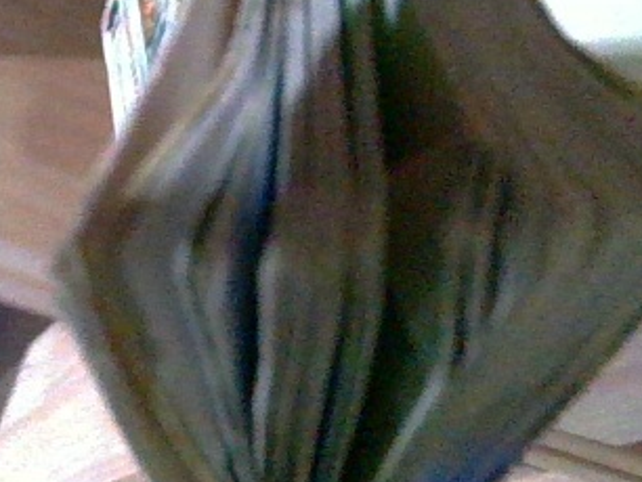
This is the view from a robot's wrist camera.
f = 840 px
Depth ordering question: the surface at (30, 17) in front of the surface at (70, 386) relative to the camera?
1) No
2) Yes
Answer: 2
Depth ordering question: the surface at (496, 342) in front of the surface at (11, 57) relative to the camera?
1) No
2) Yes
Answer: 2
Depth ordering question: the surface at (68, 139) in front of the surface at (487, 177) relative to the camera?
1) No
2) Yes
Answer: 1
How long would a straight line from the surface at (487, 177) to the surface at (496, 342) be?
Answer: 1.3 cm
